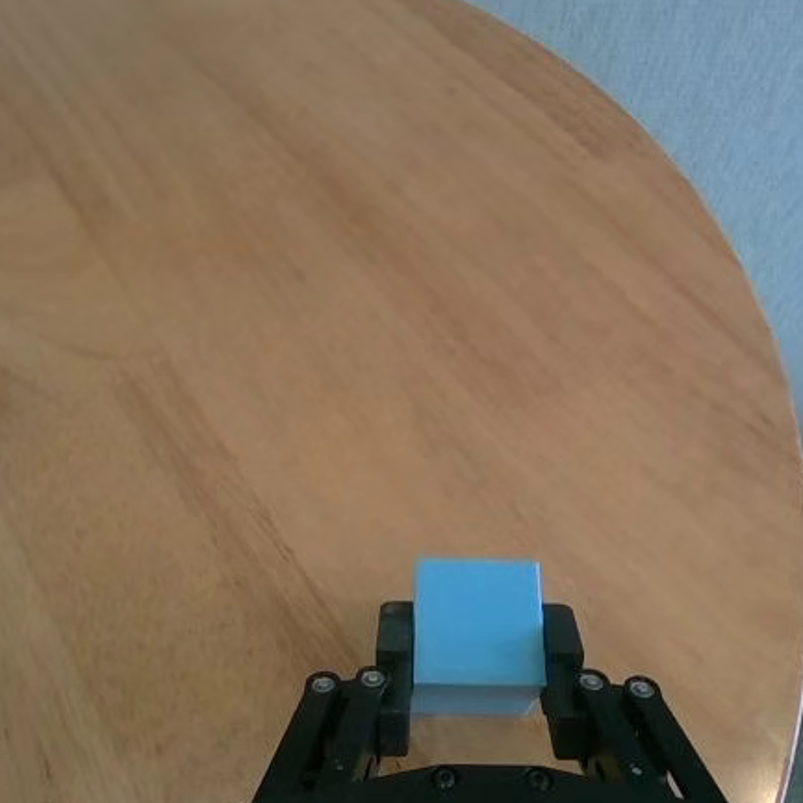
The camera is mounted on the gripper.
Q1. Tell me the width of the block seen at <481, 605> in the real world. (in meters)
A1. 0.028

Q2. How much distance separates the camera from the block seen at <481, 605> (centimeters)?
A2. 16.6

